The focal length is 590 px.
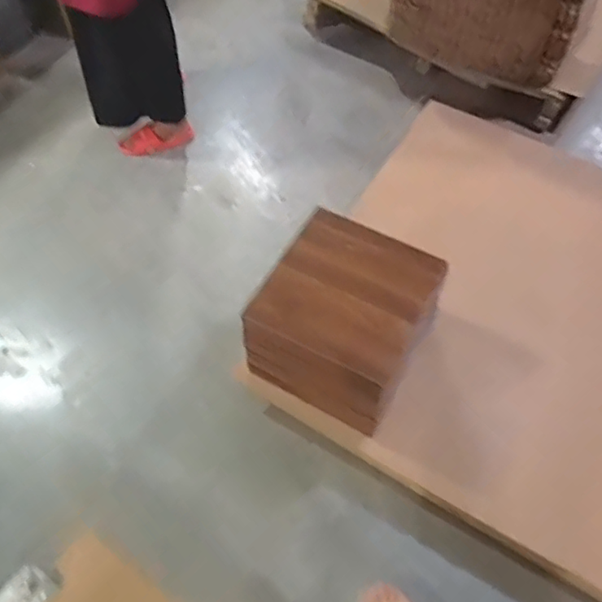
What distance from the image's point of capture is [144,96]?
5.906 feet

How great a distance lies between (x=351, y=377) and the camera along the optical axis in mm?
1168

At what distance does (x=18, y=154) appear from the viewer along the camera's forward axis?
190.5 centimetres

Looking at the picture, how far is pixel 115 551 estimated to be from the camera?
3.806ft

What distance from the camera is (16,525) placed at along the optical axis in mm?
1308

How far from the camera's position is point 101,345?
1.52 metres

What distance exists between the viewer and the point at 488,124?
2.00 meters

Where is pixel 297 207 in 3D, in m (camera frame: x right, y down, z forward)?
(-0.011, -0.280, 1.752)

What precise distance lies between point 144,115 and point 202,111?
279 mm

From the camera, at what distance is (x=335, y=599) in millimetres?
1178

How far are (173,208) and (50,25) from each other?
3.275ft

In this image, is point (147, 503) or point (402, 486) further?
point (402, 486)

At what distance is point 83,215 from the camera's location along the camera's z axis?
1831 mm

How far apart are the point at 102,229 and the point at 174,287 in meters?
0.35

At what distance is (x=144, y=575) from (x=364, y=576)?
0.44m

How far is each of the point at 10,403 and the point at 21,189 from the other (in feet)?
2.43

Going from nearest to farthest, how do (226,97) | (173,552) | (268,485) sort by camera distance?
1. (173,552)
2. (268,485)
3. (226,97)

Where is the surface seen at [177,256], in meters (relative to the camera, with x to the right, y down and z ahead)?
(-0.358, -0.129, 1.706)

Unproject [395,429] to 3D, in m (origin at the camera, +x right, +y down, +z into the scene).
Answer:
(0.200, 0.270, 1.237)

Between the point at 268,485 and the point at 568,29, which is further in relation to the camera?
the point at 568,29

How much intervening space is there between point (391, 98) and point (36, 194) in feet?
4.25

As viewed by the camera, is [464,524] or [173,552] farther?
[464,524]

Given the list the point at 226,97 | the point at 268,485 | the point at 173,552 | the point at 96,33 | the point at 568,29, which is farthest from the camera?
the point at 226,97
